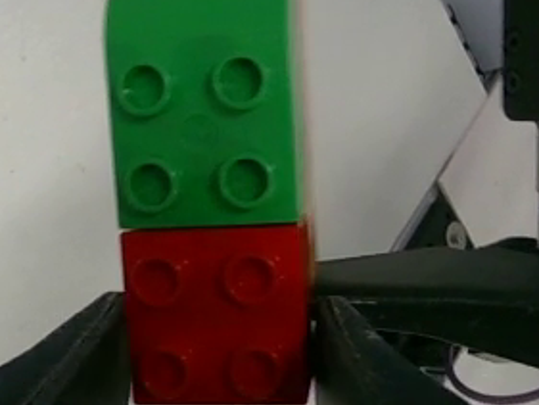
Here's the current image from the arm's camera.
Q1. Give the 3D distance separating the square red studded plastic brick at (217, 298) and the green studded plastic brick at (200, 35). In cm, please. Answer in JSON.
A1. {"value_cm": 4.4}

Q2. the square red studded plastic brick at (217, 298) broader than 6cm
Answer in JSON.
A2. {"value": false}

